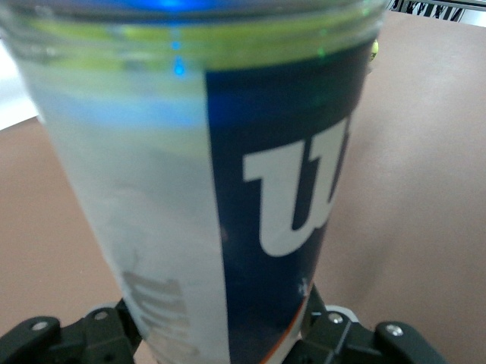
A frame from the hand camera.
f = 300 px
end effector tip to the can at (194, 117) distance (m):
0.131
